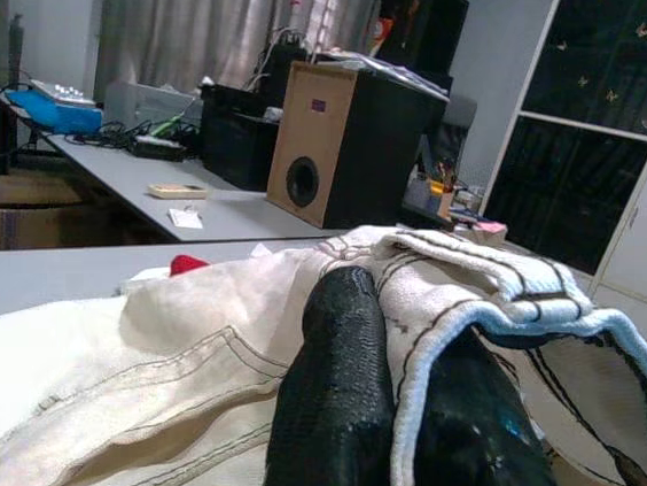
> How far is the hem seen at (478,306) located from the point at (363,307)?
A) 0.02 m B) 0.03 m
A
> The point at (436,314) and the point at (187,207): which is further from the camera?
A) the point at (187,207) B) the point at (436,314)
A
> How much distance separates the camera from the hem seen at (478,306)?
A) 0.06 m B) 0.03 m
A
